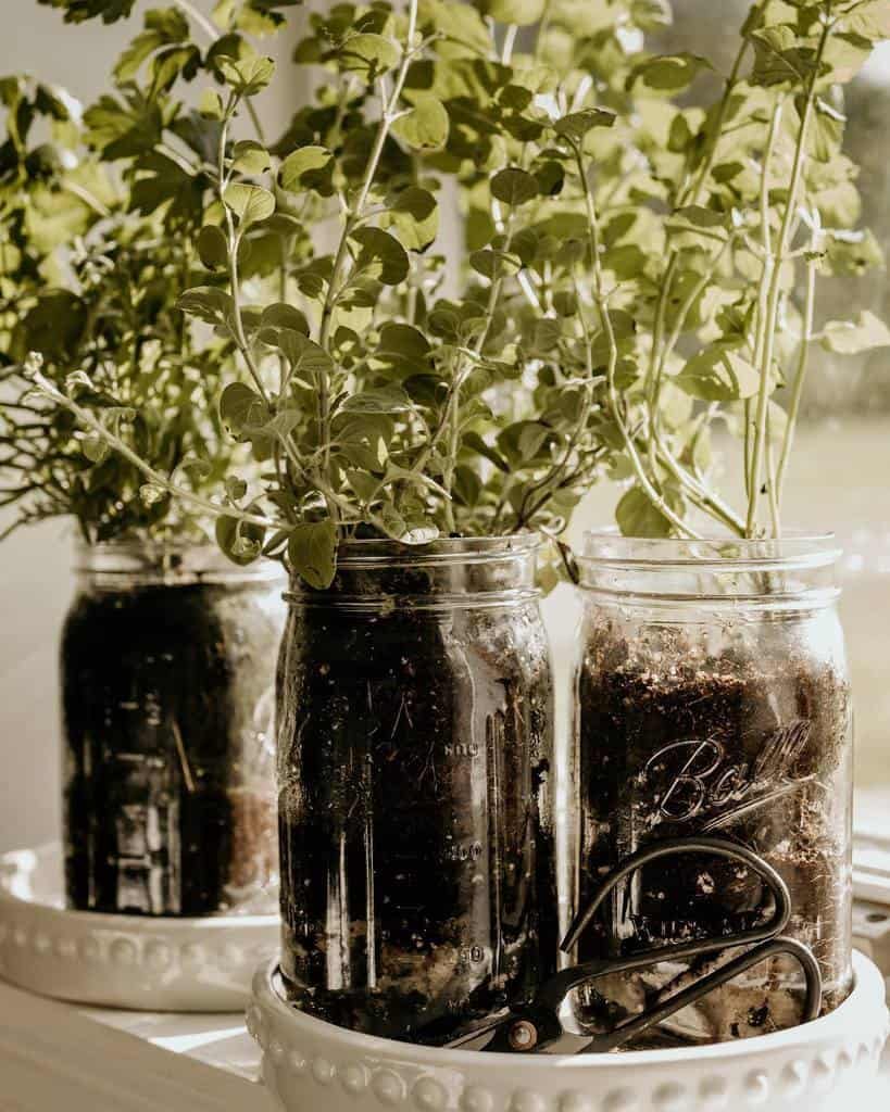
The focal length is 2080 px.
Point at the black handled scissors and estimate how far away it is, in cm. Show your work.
Pixel: (559, 987)
Endpoints: (452, 1048), (789, 900)
Apparent size = sqrt((789 - 452)^2 + (1048 - 900)^2) = 368 px
Real size ≈ 11.9 cm
Distance from the camera = focal length * real size / apparent size = 2080 * 11.9 / 368 = 67.3 cm
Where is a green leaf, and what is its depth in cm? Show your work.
Pixel: (718, 376)
Endpoints: (677, 375), (759, 378)
Apparent size = sqrt((759 - 677)^2 + (378 - 375)^2) = 82 px
Real size ≈ 2.9 cm
Distance from the camera = focal length * real size / apparent size = 2080 * 2.9 / 82 = 73.6 cm
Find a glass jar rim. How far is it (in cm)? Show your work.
Pixel: (711, 552)
Endpoints: (581, 552), (842, 552)
Apparent size = 842 - 581 = 261 px
Real size ≈ 8.7 cm
Distance from the camera = focal length * real size / apparent size = 2080 * 8.7 / 261 = 69.3 cm
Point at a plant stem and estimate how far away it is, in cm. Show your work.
Pixel: (778, 287)
Endpoints: (747, 531), (827, 20)
Apparent size = sqrt((827 - 747)^2 + (531 - 20)^2) = 517 px
Real size ≈ 17.7 cm
Distance from the camera = focal length * real size / apparent size = 2080 * 17.7 / 517 = 71.2 cm
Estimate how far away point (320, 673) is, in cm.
69.8
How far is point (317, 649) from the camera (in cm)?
70.0
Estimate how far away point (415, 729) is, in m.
0.686
